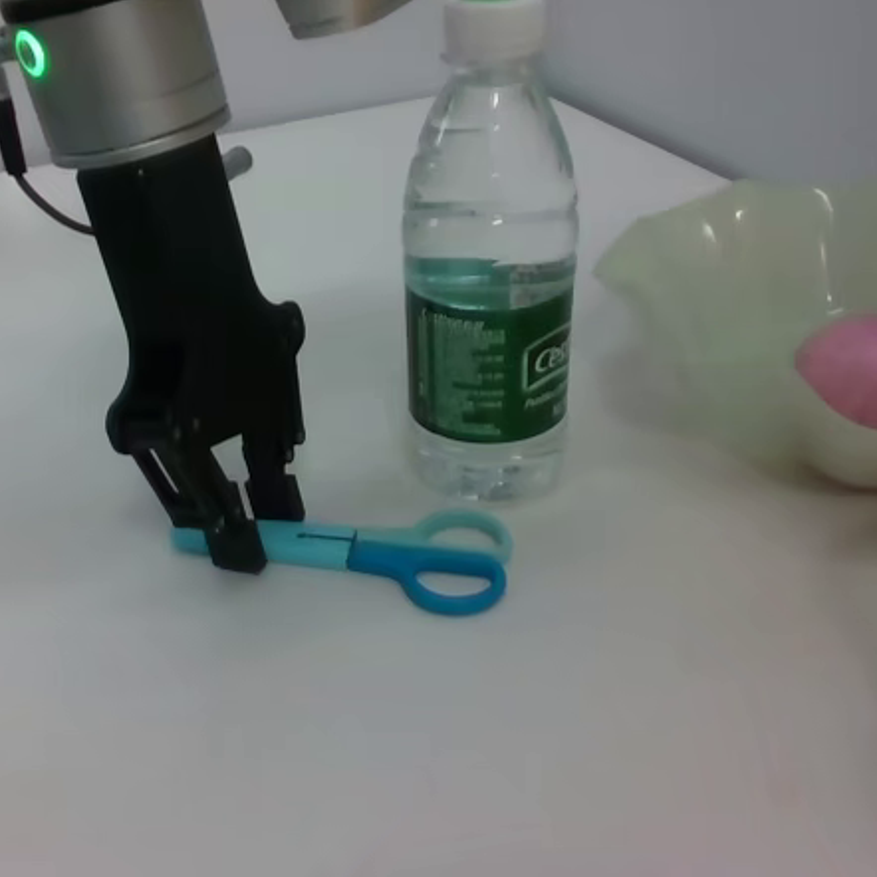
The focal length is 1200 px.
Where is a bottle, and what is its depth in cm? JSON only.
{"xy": [489, 262], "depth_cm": 40.4}
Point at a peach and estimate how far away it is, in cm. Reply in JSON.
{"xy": [866, 368], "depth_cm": 41.5}
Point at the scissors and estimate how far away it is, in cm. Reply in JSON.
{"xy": [395, 560], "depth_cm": 41.8}
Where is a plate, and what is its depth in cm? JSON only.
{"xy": [762, 304], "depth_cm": 54.4}
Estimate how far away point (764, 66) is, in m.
0.67
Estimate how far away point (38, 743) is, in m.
0.36
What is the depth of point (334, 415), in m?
0.51
